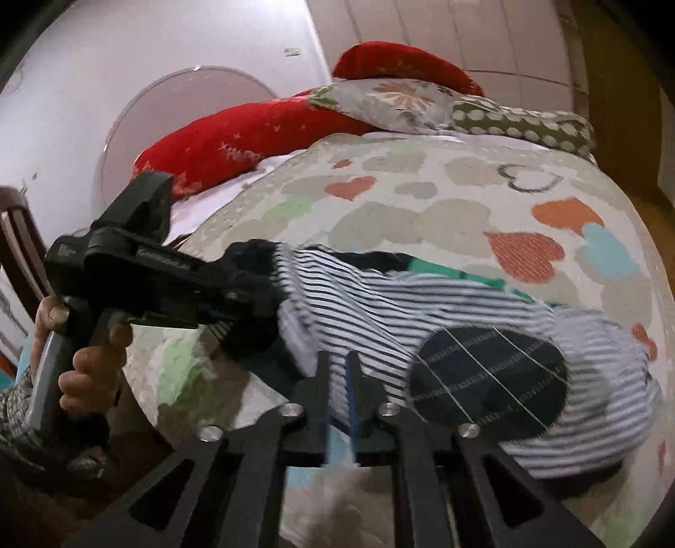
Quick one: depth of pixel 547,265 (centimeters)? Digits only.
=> 18.6
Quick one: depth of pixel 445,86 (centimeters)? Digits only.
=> 64.6
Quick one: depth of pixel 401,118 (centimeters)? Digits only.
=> 58.1
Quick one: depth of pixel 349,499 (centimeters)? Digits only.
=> 11.4
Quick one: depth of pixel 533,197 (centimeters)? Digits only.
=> 26.5
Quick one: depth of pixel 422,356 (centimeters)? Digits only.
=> 15.6
